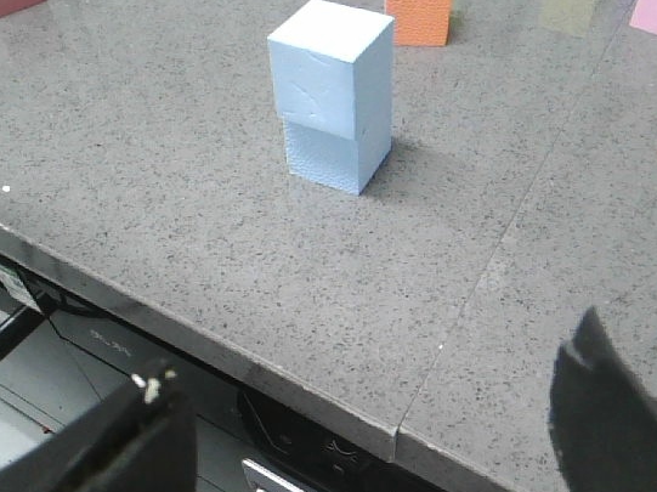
How far across, left or right, is the pale blue foam cube at (x=330, y=52) from the jaws, in mm? A rough figure will do. Count right as positive. -20
Ignoring left-right and up-down, how far ahead of the fingers along the gripper's pointing direction is the pale blue foam cube at (x=330, y=52), in mm? A rough figure will do. 274
